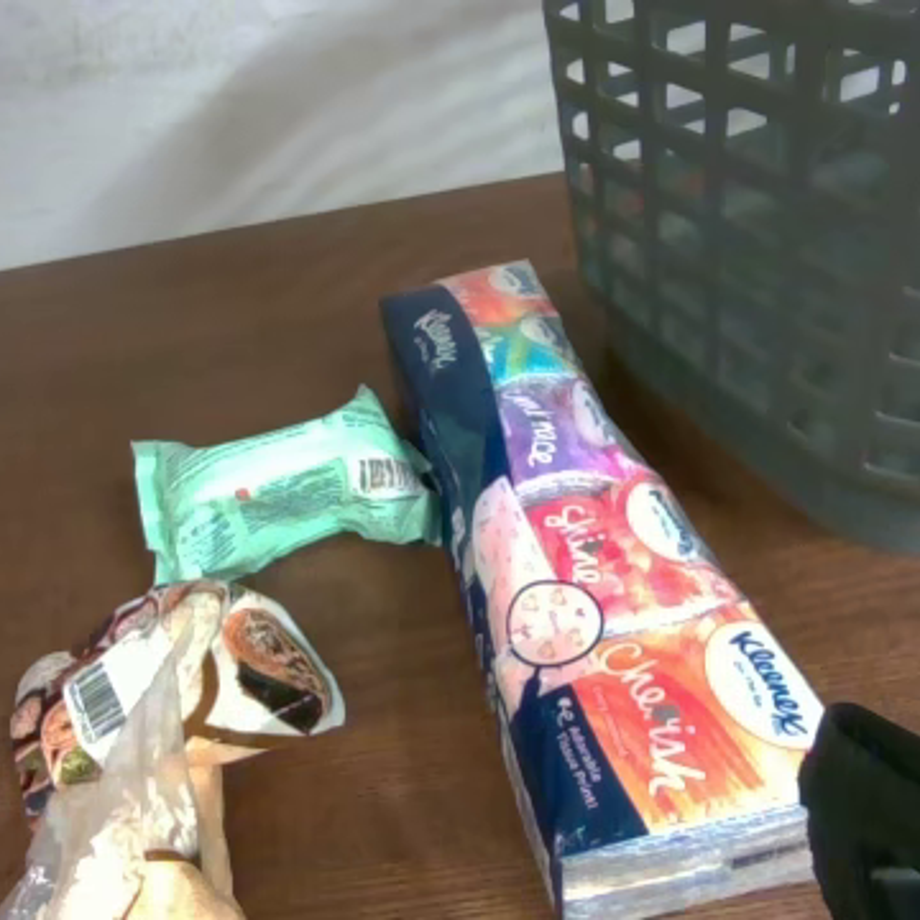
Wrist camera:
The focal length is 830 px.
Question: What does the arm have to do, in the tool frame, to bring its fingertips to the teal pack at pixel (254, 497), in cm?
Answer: left: 5.5 cm, down: 7.8 cm, forward: 20.6 cm

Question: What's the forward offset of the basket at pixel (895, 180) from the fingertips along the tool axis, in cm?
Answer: 14.2 cm

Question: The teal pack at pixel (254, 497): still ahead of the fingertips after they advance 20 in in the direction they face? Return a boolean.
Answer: false

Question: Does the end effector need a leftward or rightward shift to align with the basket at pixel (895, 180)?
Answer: right

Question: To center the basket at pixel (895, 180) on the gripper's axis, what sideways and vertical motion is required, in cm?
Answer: right: 12.2 cm, up: 4.5 cm

